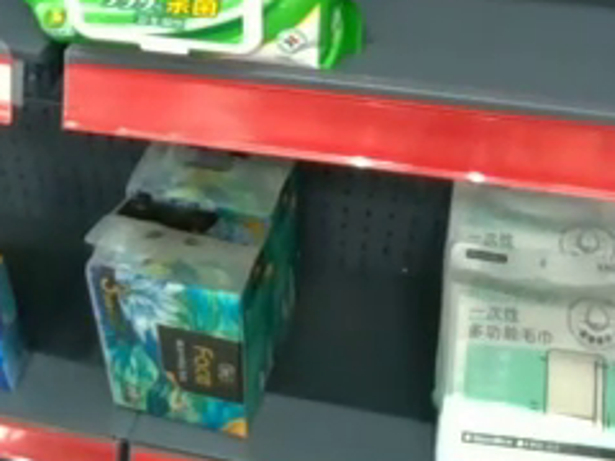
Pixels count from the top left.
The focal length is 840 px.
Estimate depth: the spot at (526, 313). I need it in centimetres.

74.4cm

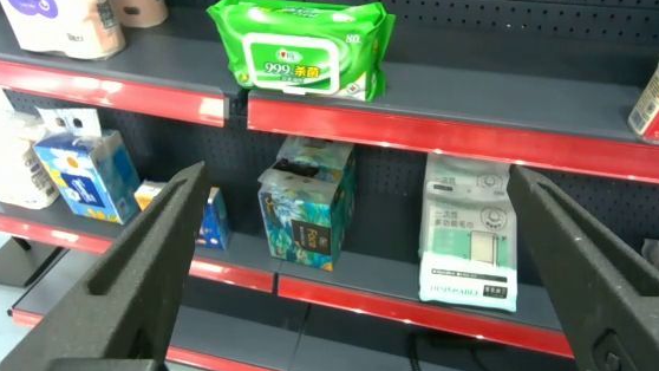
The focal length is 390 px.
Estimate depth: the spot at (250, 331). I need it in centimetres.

100.7cm

